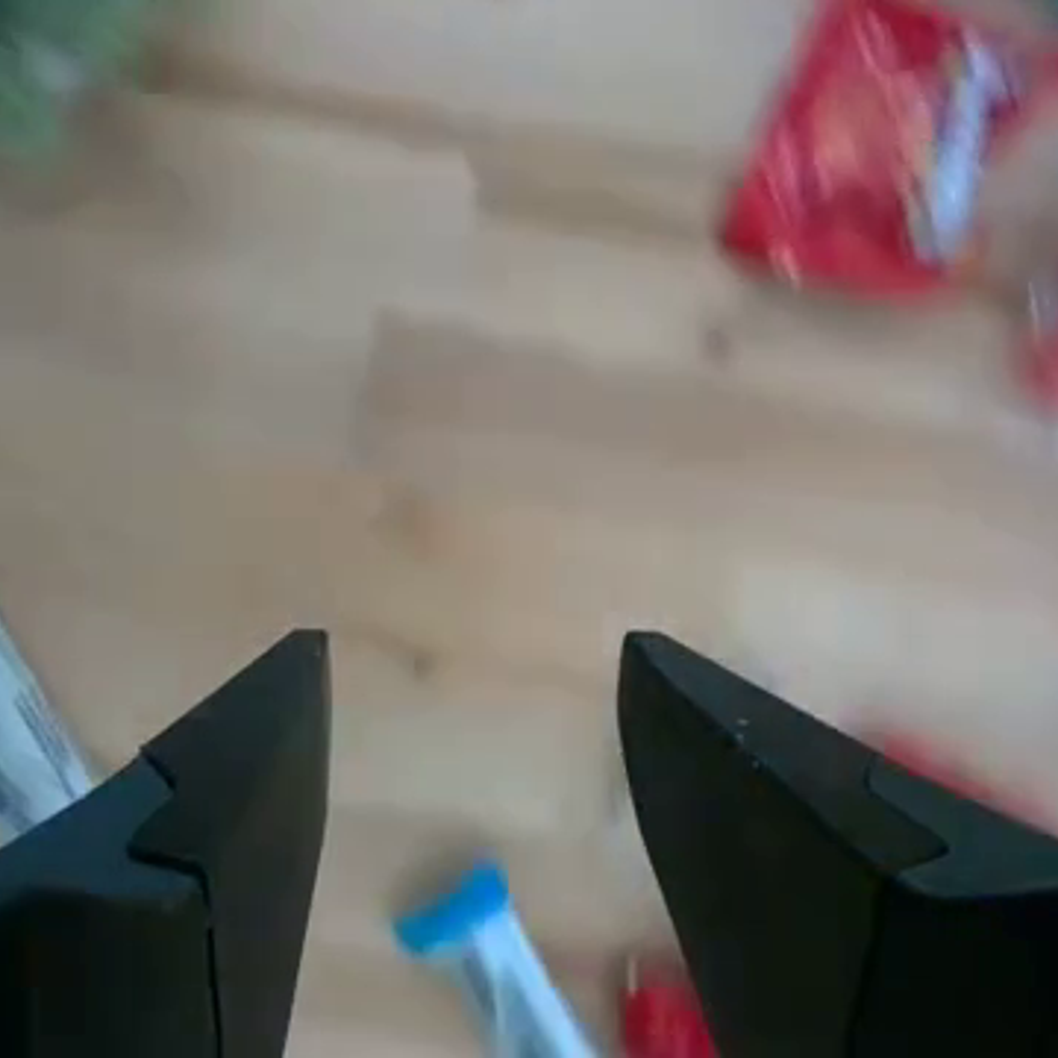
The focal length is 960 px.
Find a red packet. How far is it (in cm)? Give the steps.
Position in the image: (862, 142)
Opposite edges: (783, 95), (973, 187)
Apparent size = √((973 - 783)² + (187 - 95)²) = 211 px
True size ≈ 5.4 cm
Distance = focal length · true size / apparent size = 960 · 5.4 / 211 = 24.6 cm
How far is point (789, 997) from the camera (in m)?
0.07
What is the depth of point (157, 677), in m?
0.26
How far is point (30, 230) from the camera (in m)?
0.25
